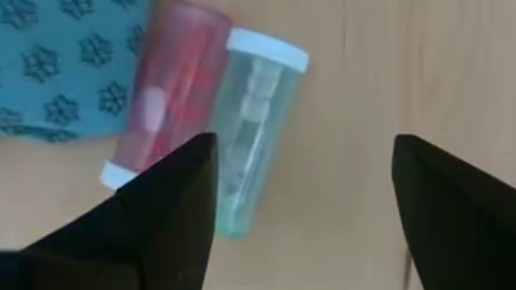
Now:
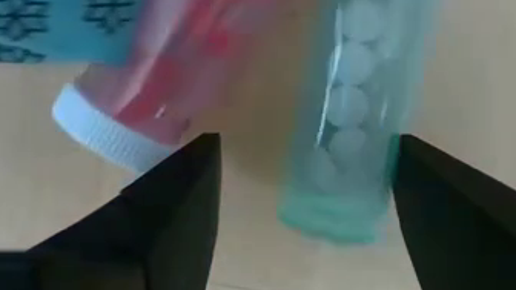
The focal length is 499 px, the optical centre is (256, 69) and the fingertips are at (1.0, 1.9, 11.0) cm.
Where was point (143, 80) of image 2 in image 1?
[150, 148]
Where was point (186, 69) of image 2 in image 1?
[175, 137]
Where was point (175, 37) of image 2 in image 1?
[164, 119]
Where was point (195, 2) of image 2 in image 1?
[170, 95]
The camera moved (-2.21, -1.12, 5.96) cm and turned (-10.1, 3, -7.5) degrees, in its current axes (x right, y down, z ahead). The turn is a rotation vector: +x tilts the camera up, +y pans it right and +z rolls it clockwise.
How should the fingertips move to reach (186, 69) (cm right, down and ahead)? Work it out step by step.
Match in image 1: (175, 137)
Lens distortion: small
Corrected for the turn = (175, 137) rotated by (10.1, -3, 7.5) degrees = (146, 36)
Shift in x = 146 - 186 = -40 px
Pixels from centre = 146 - 256 = -110 px
Depth = (focal length × move right - pixels from centre × move ahead) / shift = (499 × (-2.21) - (-110) × 5.96) / (-40) = (-1102.79 - (-655.6)) / (-40) = -447.19 / (-40) = 11.2 cm
Right of the camera = (x - centre x) × depth / focal length = (186 - 256) × 11.2 / 499 = -1.6 cm
Down from the camera = (y - centre y) × depth / focal length = (69 - 69) × 11.2 / 499 = 0.0 cm
From the fingertips = (right, down, depth) - fingertips = (-1.6, 0.0, 11.2) - (1.0, 1.9, 11.0) = (-2.6, -1.9, 0.2) cm
If I closed now, would that point be between the fingertips? maybe
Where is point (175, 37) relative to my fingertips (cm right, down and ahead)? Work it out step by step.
Match in image 1: (164, 119)
Lens distortion: small
Corrected for the turn = (164, 119) rotated by (10.1, -3, 7.5) degrees = (137, 17)
Shift in x = 137 - 175 = -38 px
Pixels from centre = 137 - 256 = -119 px
Depth = (focal length × move right - pixels from centre × move ahead) / shift = (499 × (-2.21) - (-119) × 5.96) / (-38) = (-1102.79 - (-709.24)) / (-38) = -393.55 / (-38) = 10.4 cm
Right of the camera = (x - centre x) × depth / focal length = (175 - 256) × 10.4 / 499 = -1.7 cm
Down from the camera = (y - centre y) × depth / focal length = (37 - 69) × 10.4 / 499 = -0.7 cm
From the fingertips = (right, down, depth) - fingertips = (-1.7, -0.7, 10.4) - (1.0, 1.9, 11.0) = (-2.7, -2.6, -0.6) cm
If I closed now, would that point be between the fingertips? no
